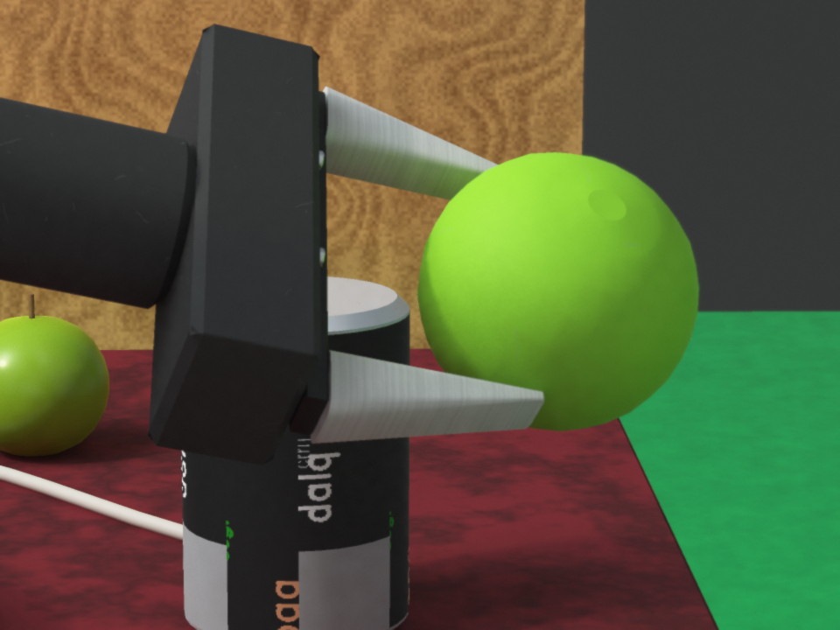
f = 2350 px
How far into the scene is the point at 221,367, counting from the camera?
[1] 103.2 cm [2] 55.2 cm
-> 2
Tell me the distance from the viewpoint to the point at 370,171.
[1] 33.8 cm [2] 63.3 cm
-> 2
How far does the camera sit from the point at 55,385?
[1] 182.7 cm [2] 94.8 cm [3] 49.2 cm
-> 2
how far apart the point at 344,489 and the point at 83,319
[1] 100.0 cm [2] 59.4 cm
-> 2
